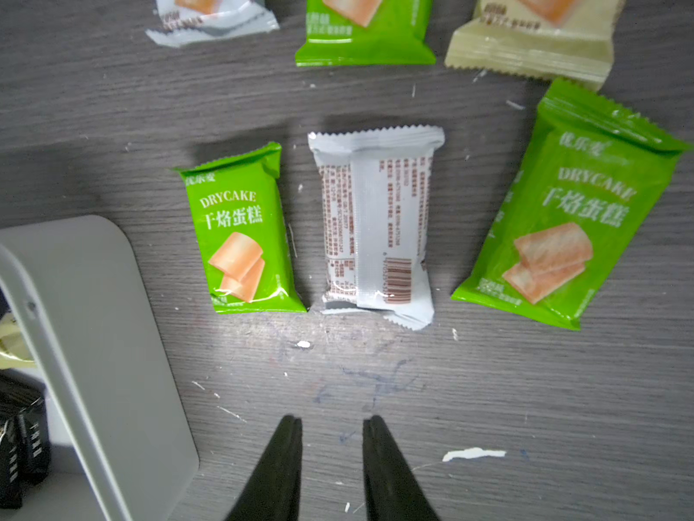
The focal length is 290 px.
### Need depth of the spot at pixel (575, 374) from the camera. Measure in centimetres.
around 14.4 cm

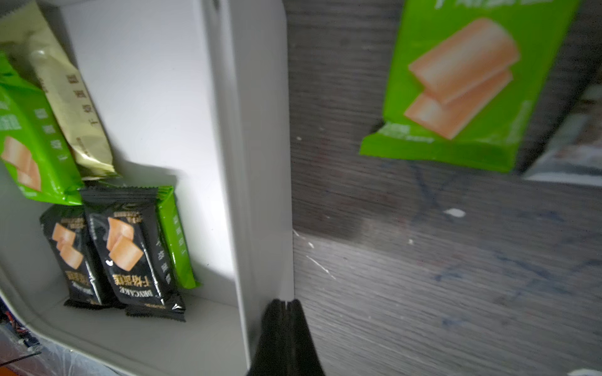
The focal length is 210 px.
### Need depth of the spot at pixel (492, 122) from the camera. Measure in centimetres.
around 6.9 cm

